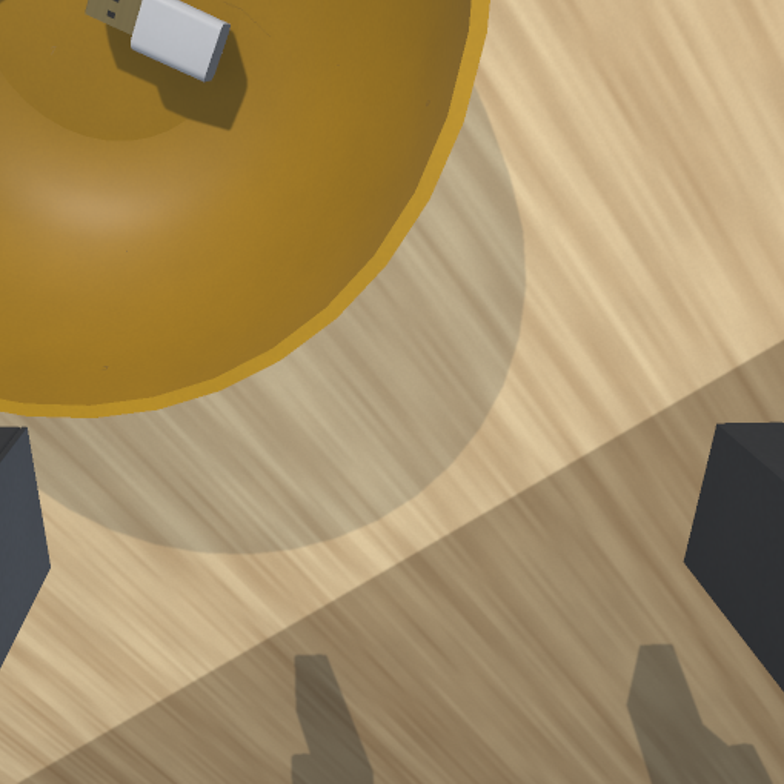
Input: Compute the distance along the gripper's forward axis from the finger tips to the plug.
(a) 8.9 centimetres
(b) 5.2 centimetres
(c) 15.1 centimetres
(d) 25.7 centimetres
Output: (a) 8.9 centimetres
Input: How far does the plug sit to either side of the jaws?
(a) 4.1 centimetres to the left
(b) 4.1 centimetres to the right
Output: (a) 4.1 centimetres to the left
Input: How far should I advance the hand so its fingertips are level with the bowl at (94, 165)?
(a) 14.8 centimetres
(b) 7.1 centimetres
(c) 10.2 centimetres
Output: (c) 10.2 centimetres
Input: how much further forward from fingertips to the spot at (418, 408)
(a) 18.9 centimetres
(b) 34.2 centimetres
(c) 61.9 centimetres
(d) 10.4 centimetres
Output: (d) 10.4 centimetres
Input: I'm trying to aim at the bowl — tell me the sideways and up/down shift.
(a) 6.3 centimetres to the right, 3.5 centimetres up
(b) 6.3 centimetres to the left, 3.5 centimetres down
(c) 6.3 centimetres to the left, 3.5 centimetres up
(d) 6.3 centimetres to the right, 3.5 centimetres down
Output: (c) 6.3 centimetres to the left, 3.5 centimetres up
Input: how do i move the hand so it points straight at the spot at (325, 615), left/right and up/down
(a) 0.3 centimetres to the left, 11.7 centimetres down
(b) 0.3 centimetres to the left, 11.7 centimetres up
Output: (a) 0.3 centimetres to the left, 11.7 centimetres down
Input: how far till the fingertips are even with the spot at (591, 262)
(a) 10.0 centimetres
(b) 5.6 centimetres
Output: (a) 10.0 centimetres
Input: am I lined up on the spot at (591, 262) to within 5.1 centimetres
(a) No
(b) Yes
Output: (a) No
